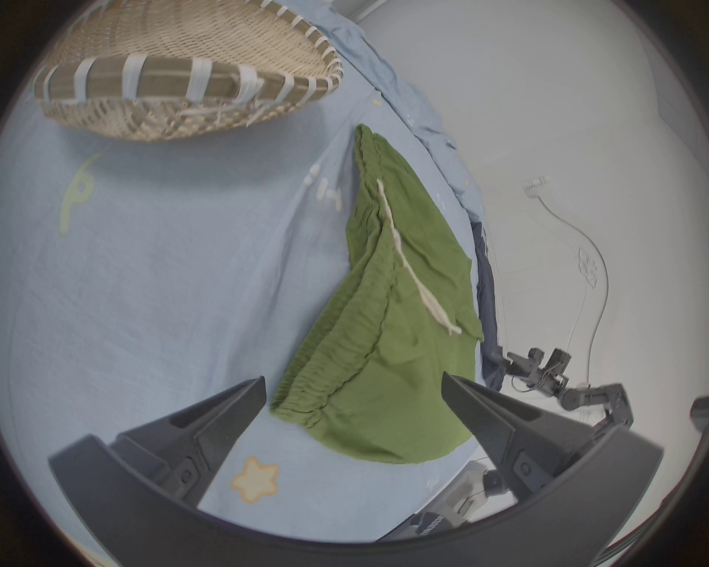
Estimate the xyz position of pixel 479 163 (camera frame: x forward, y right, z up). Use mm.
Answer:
(1392, 1160, 1113)

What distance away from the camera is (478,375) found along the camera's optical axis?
45.4 centimetres

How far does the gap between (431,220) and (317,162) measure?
0.530 feet

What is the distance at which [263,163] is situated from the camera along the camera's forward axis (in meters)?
0.129

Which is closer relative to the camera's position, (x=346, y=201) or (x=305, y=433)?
(x=305, y=433)

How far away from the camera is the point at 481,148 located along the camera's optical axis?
1259 millimetres

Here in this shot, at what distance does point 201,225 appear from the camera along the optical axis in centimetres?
9.5

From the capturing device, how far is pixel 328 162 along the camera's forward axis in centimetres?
17.9

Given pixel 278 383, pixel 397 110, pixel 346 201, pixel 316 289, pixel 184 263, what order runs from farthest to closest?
1. pixel 397 110
2. pixel 346 201
3. pixel 316 289
4. pixel 278 383
5. pixel 184 263

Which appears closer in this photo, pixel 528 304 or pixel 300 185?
pixel 300 185

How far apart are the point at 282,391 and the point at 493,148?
82.47 inches

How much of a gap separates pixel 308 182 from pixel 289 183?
0.064 ft

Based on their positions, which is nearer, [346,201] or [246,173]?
[246,173]

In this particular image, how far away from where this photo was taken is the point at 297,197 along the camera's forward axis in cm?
14.6

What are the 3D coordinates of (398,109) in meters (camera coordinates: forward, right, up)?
(0.428, 0.129, 0.509)

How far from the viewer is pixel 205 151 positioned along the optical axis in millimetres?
97

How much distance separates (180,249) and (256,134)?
117mm

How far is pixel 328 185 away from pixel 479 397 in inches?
7.77

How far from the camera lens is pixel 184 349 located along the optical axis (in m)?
0.078

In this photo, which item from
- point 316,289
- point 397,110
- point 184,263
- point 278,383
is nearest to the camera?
point 184,263

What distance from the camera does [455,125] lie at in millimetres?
1145

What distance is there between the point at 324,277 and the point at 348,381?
0.268ft

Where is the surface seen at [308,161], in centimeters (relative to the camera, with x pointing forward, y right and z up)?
(16.2, -4.3, 11.7)
